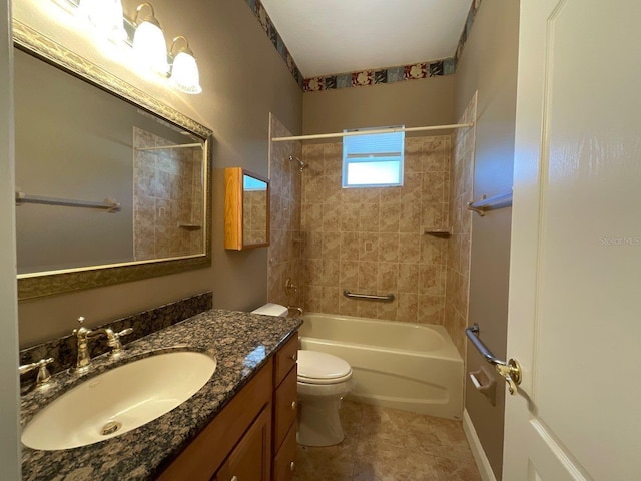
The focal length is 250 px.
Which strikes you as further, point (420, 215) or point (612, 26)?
point (420, 215)

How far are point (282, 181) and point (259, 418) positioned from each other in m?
1.87

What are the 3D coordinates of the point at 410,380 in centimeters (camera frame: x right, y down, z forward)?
(69, 107, 194)

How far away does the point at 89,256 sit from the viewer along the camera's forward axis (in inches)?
33.2

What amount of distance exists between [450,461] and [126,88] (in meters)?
2.46

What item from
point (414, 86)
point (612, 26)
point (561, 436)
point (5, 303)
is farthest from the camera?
point (414, 86)

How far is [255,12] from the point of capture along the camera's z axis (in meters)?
1.77

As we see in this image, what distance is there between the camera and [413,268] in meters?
2.58

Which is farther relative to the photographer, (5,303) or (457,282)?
(457,282)

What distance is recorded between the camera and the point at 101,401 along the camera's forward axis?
746mm

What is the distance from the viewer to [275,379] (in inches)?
39.5

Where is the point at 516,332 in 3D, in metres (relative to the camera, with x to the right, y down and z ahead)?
(0.56, 0.26, 0.72)

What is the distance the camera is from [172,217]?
1.18 m

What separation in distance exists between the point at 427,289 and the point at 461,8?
2.26 metres

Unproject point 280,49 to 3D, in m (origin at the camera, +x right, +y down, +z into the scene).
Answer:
(-0.34, -1.64, 2.18)

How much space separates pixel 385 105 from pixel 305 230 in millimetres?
1532

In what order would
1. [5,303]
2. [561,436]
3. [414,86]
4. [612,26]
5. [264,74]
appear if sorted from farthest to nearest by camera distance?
[414,86]
[264,74]
[561,436]
[612,26]
[5,303]

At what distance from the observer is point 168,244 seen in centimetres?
116

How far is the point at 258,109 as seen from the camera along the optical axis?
1.89m

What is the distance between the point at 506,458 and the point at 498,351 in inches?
22.7

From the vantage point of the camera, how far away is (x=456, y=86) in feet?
7.55

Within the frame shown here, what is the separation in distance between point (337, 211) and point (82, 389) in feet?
7.67

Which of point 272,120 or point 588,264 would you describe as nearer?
point 588,264
